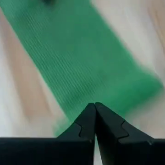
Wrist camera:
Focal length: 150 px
**Question:** Tell me the along-axis distance from the gripper's tips to the bandage at (81, 59). (Unit: millimeters)
**Answer:** 77

**Question:** is the bandage at (81, 59) left of the jaws
True or false?
**Answer:** true

